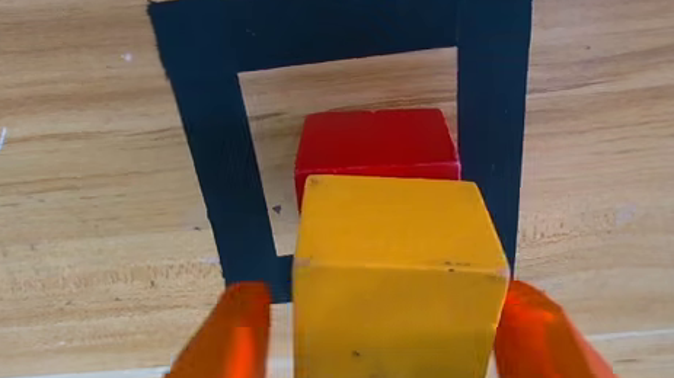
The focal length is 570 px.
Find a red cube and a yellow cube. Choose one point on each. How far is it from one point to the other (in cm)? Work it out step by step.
Red cube: at (374, 143), depth ≈ 14.8 cm
Yellow cube: at (393, 303), depth ≈ 10.8 cm
Gap across the image ≈ 3.9 cm
Depth gap = 14.8 − 10.8 = 4.0 cm
Total distance = √(gap across the image² + depth gap²) = √(3.9² + 4.0²) = 5.6 cm
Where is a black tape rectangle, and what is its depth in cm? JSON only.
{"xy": [344, 18], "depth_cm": 15.4}
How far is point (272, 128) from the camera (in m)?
0.171
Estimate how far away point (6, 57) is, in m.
0.160
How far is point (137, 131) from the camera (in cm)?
17.2
